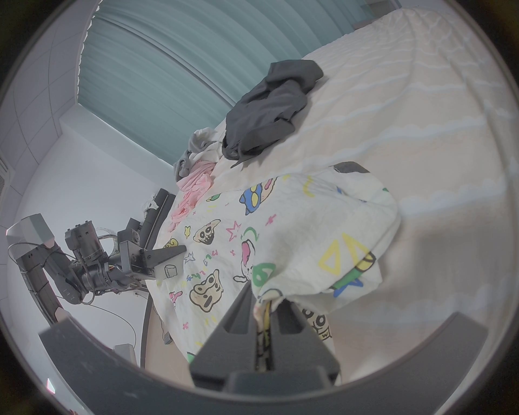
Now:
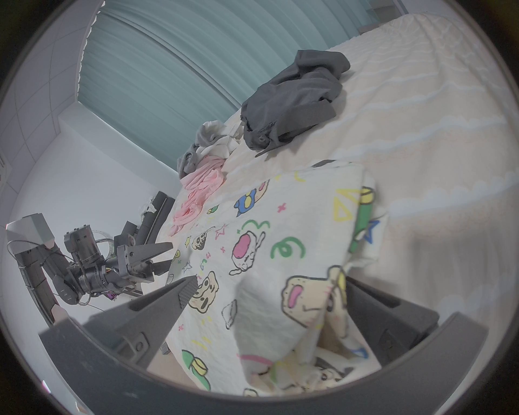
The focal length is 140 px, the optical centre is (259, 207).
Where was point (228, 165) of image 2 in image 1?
[216, 170]
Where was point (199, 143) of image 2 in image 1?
[192, 150]
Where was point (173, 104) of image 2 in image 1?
[171, 104]
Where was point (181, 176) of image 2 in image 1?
[177, 179]
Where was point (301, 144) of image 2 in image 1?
[266, 156]
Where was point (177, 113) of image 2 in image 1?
[175, 113]
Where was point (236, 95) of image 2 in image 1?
[231, 94]
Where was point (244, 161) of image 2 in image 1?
[227, 167]
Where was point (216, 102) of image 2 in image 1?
[213, 101]
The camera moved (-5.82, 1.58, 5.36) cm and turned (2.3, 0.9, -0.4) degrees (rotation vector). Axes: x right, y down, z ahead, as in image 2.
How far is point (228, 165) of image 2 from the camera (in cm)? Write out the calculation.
Same point in image 1: (216, 170)
Lens distortion: small
Corrected for the turn = (216, 170) rotated by (-2.3, -0.9, 0.4) degrees = (214, 175)
Shift in x = 214 - 228 = -14 px
Pixels from centre = 214 - 259 = -45 px
Depth = (focal length * move right - pixels from centre * move ahead) / shift = (140 * (-5.82) - (-45) * 5.36) / (-14) = (-814.8 - (-241.2)) / (-14) = -573.6 / (-14) = 41.0 cm
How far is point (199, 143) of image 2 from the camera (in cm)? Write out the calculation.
Same point in image 1: (192, 150)
Lens distortion: too large to triangulate
Depth: about 41.2 cm
